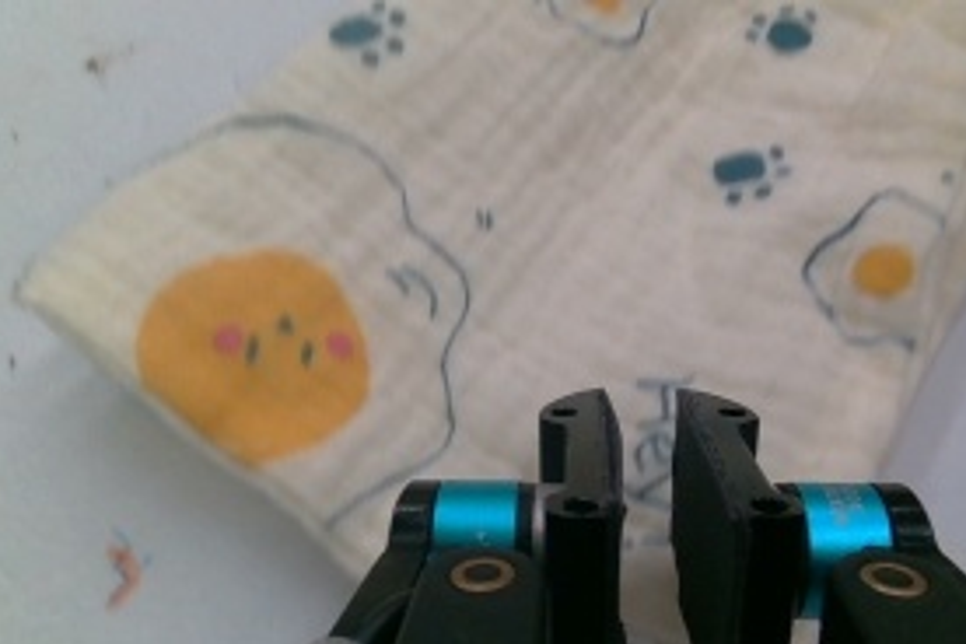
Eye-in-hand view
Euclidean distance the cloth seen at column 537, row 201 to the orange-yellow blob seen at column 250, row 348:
61 millimeters.
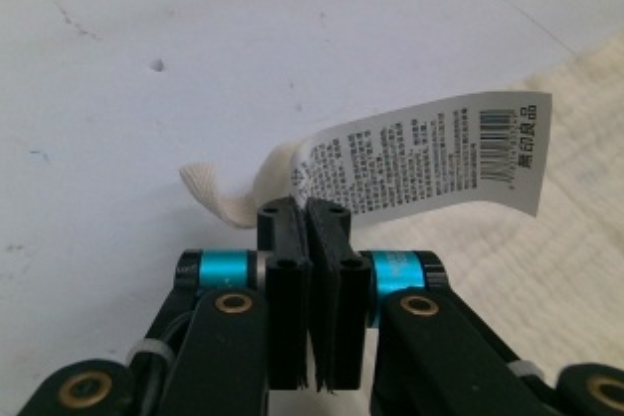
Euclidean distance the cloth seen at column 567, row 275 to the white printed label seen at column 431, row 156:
74 millimeters.
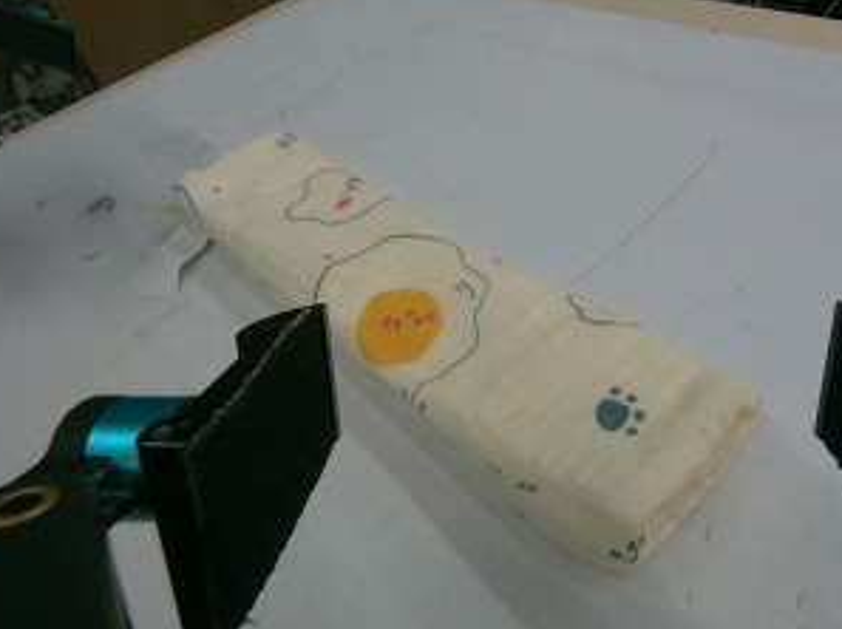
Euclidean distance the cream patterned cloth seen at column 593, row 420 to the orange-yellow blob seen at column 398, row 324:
84 millimeters.
